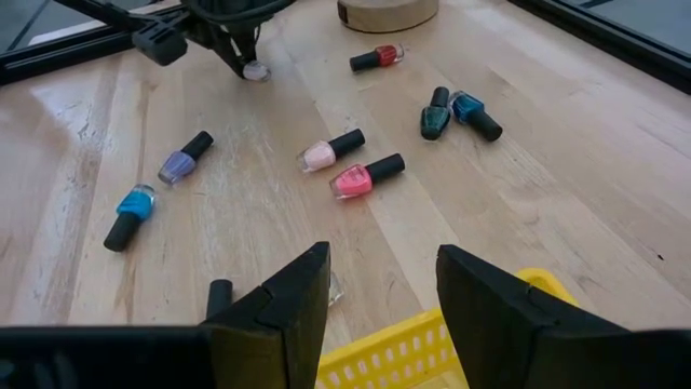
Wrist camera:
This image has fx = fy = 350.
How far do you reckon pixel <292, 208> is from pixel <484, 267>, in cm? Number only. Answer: 21.6
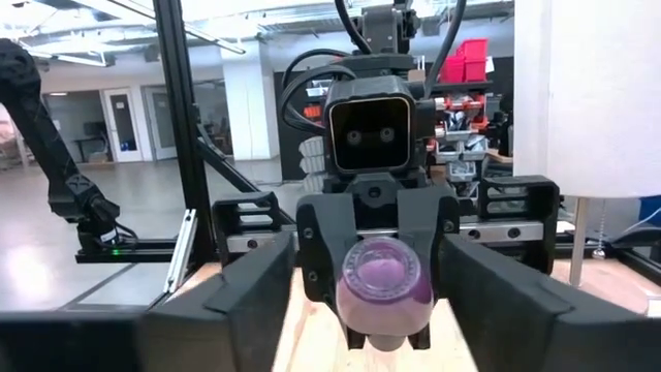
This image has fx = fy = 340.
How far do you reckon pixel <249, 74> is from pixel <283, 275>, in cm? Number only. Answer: 534.3
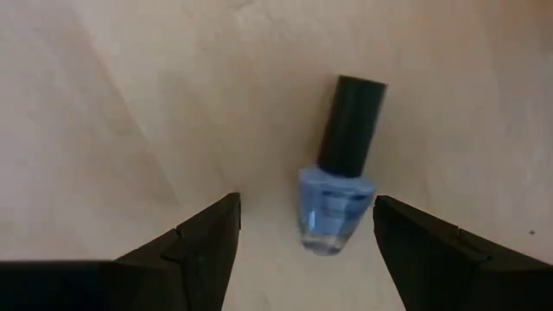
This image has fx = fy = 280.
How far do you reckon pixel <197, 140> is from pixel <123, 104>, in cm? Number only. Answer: 2.9
